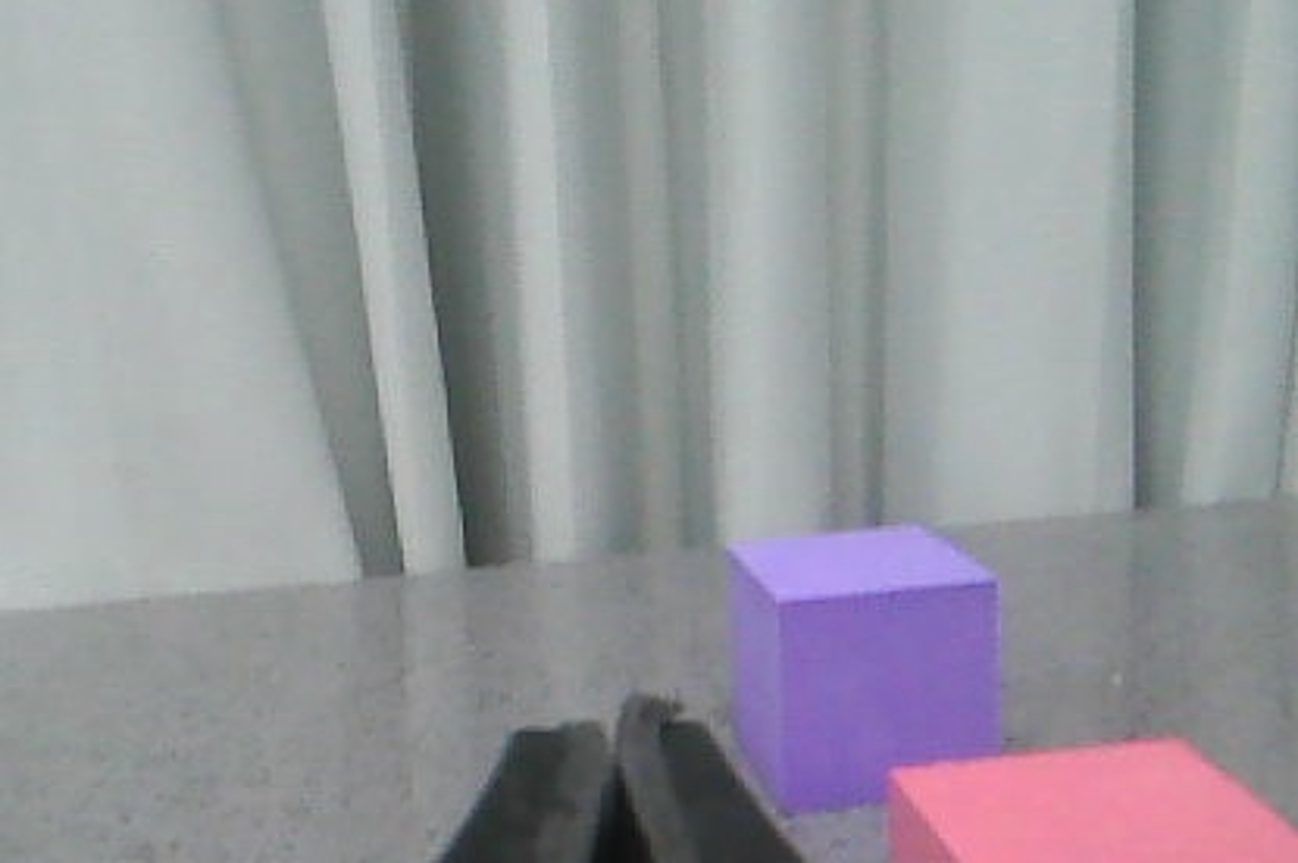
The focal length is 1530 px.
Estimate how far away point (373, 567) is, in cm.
68.9
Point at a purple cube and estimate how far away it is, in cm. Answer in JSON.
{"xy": [861, 630], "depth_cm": 40.6}
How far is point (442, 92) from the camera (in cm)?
65.2
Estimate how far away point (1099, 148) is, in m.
0.66
